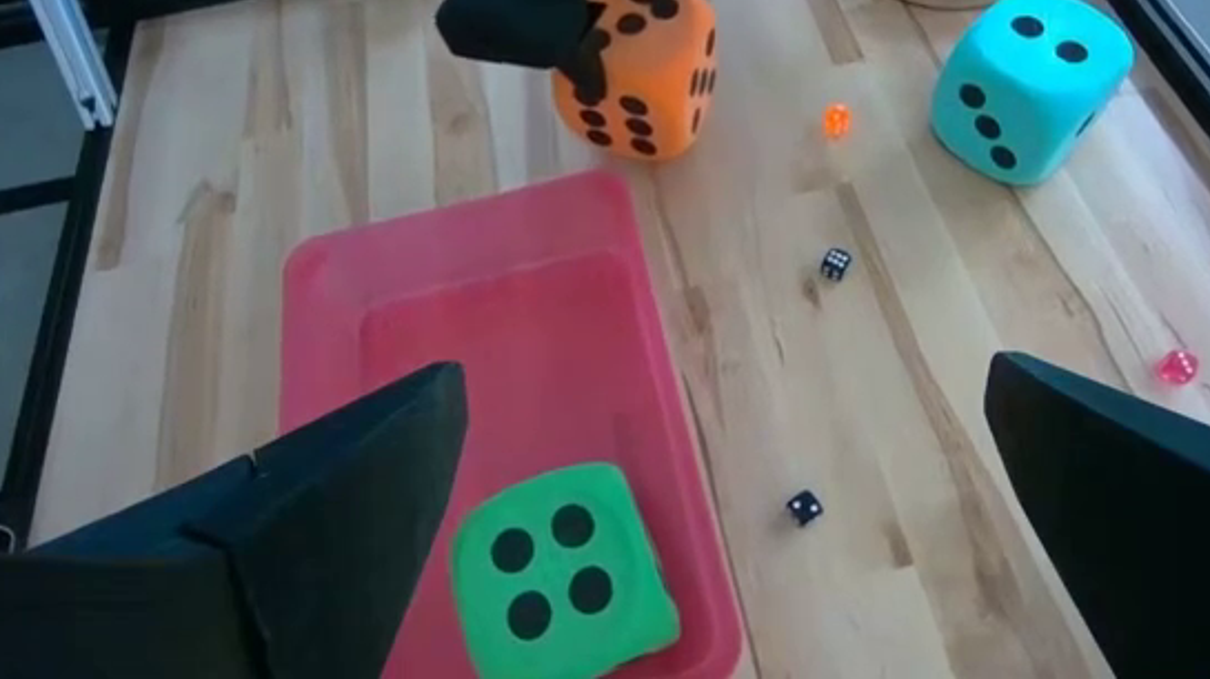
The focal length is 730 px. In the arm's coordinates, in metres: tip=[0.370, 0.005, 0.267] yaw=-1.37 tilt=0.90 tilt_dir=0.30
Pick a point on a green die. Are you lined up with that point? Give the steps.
Green die: at (569, 611)
Spot straight below the gripper: (765, 606)
Error right in the picture ~ -0.074 m
Error up in the picture ~ -0.009 m
Picture right, in the arm's axes = (cos(yaw), sin(yaw)) = (cos(-1.37), sin(-1.37)) = (0.199, -0.980)
Picture up, in the arm's axes = (-sin(yaw), cos(yaw)) = (0.980, 0.199)
Move = error right * picture right + error up * picture up = -0.074 * (0.199, -0.980) + (-0.009) * (0.980, 0.199) = (-0.024, 0.071) m
Goal = tip + move = (0.370, 0.005) + (-0.024, 0.071) = (0.346, 0.076) m
Distance to move = sqrt((-0.024)**2 + 0.071**2) = 0.075 m
Lined up (within 0.02 m)? 0.075 >= 0.02, so no
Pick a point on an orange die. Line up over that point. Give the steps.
Orange die: at (642, 120)
Spot straight below the gripper: (765, 606)
Error right in the picture ~ -0.055 m
Error up in the picture ~ 0.253 m
Picture right, in the arm's axes = (cos(yaw), sin(yaw)) = (cos(-1.37), sin(-1.37)) = (0.199, -0.980)
Picture up, in the arm's axes = (-sin(yaw), cos(yaw)) = (0.980, 0.199)
Move = error right * picture right + error up * picture up = -0.055 * (0.199, -0.980) + 0.253 * (0.980, 0.199) = (0.237, 0.104) m
Goal = tip + move = (0.370, 0.005) + (0.237, 0.104) = (0.607, 0.109) m
Distance to move = sqrt(0.237**2 + 0.104**2) = 0.259 m
Lined up already (within 0.02 m)? 0.259 >= 0.02, so no
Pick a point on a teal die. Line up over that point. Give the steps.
Teal die: at (1042, 58)
Spot straight below the gripper: (765, 606)
Error right in the picture ~ 0.168 m
Error up in the picture ~ 0.264 m
Picture right, in the arm's axes = (cos(yaw), sin(yaw)) = (cos(-1.37), sin(-1.37)) = (0.199, -0.980)
Picture up, in the arm's axes = (-sin(yaw), cos(yaw)) = (0.980, 0.199)
Move = error right * picture right + error up * picture up = 0.168 * (0.199, -0.980) + 0.264 * (0.980, 0.199) = (0.292, -0.112) m
Goal = tip + move = (0.370, 0.005) + (0.292, -0.112) = (0.662, -0.107) m
Distance to move = sqrt(0.292**2 + (-0.112)**2) = 0.313 m
Lined up already (within 0.02 m)? 0.313 >= 0.02, so no
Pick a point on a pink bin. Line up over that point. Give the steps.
Pink bin: at (493, 282)
Spot straight below the gripper: (765, 606)
Error right in the picture ~ -0.153 m
Error up in the picture ~ 0.181 m
Picture right, in the arm's axes = (cos(yaw), sin(yaw)) = (cos(-1.37), sin(-1.37)) = (0.199, -0.980)
Picture up, in the arm's axes = (-sin(yaw), cos(yaw)) = (0.980, 0.199)
Move = error right * picture right + error up * picture up = -0.153 * (0.199, -0.980) + 0.181 * (0.980, 0.199) = (0.147, 0.186) m
Goal = tip + move = (0.370, 0.005) + (0.147, 0.186) = (0.517, 0.191) m
Distance to move = sqrt(0.147**2 + 0.186**2) = 0.237 m
Lined up already (within 0.02 m)? 0.237 >= 0.02, so no
